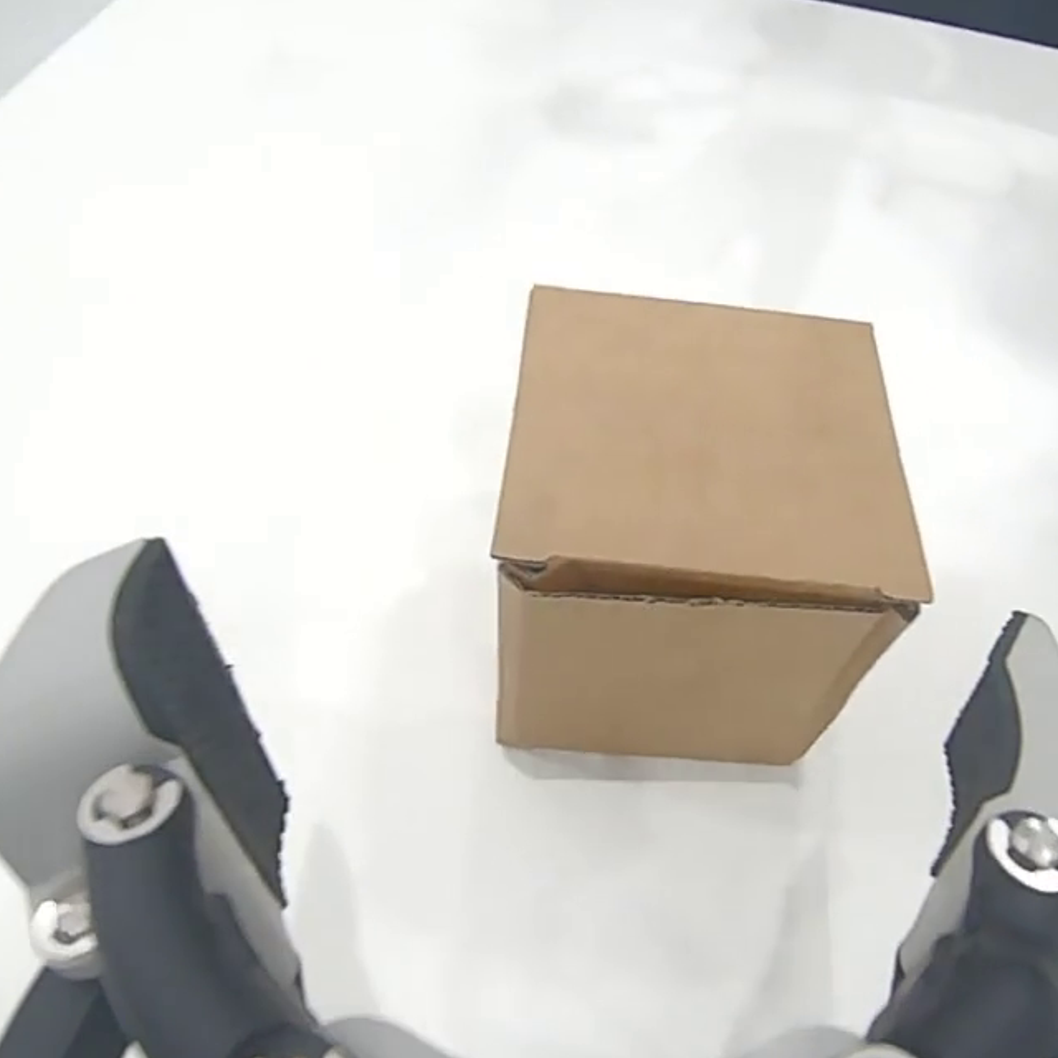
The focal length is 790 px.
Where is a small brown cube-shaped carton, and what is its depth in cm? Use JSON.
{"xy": [711, 559], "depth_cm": 14.6}
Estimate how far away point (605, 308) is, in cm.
18.2
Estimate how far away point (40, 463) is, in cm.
24.9
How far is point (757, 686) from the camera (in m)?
0.175
